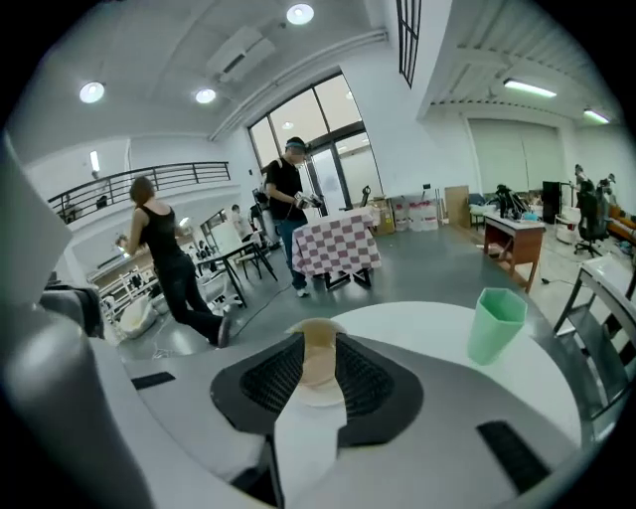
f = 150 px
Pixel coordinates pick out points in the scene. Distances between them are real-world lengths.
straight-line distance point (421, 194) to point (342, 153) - 2.2 m
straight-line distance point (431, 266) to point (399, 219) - 1.7 m
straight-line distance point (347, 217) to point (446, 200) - 3.1 m
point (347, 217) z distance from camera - 1.2 m
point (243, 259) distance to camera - 2.7 m
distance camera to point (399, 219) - 2.8 m
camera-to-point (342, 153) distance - 3.3 m
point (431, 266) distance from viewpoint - 1.5 m
